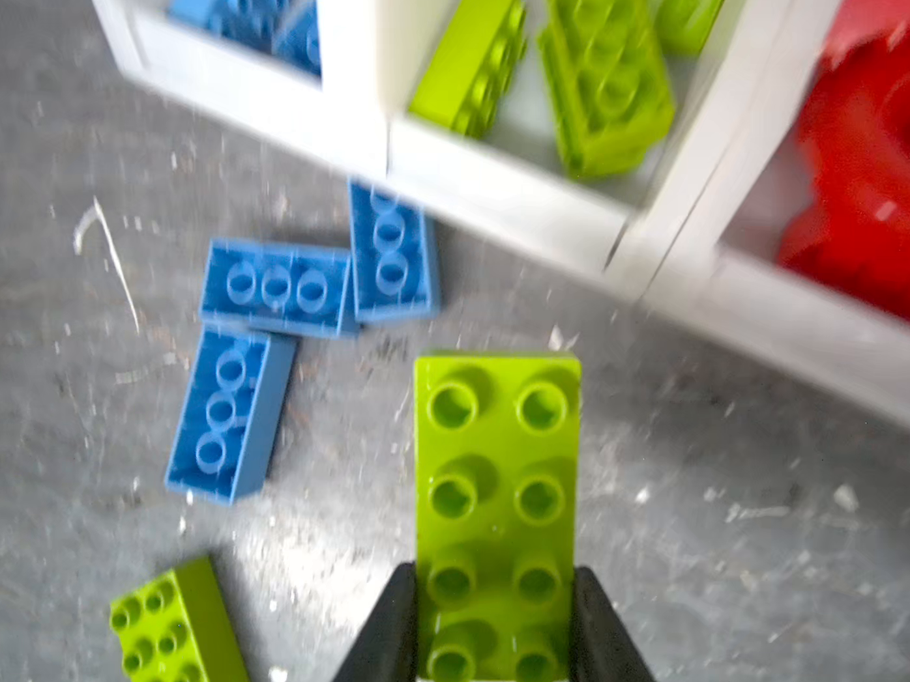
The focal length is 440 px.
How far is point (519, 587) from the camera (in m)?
0.086
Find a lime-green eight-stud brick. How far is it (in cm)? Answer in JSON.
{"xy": [609, 89], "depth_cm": 16.0}
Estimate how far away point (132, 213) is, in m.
0.221
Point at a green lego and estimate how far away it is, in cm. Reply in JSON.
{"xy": [466, 81], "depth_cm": 16.7}
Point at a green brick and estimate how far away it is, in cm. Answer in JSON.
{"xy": [497, 404], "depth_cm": 8.6}
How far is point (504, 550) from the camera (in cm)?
8.6
